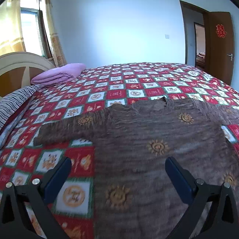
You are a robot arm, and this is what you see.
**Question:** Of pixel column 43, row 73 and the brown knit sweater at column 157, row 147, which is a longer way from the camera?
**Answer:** pixel column 43, row 73

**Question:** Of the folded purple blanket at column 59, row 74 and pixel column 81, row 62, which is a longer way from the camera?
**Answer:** pixel column 81, row 62

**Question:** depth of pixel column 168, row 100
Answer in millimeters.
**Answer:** 431

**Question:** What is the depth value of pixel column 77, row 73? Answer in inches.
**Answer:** 38.9

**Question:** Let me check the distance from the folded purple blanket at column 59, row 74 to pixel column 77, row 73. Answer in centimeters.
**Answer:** 18.0

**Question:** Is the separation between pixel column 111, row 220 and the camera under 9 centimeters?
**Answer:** No.

